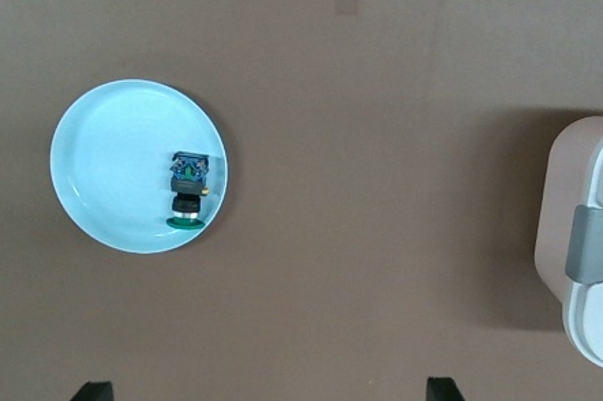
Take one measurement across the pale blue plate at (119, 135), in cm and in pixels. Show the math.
Physical span ≈ 18.4 cm
Edge pixels: (139, 81), (139, 253)
Apparent span = 253 − 81 = 172 px
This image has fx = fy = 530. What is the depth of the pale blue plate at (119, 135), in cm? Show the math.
Distance from the camera = focal length × physical span ÷ apparent span = 530 × 18.4 ÷ 172 = 56.7 cm
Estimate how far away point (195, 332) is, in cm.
61.5
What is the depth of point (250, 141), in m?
0.57
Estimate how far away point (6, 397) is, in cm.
63.3
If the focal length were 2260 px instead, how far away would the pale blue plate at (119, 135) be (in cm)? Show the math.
Distance from the camera = focal length × physical span ÷ apparent span = 2260 × 18.4 ÷ 172 = 241.8 cm
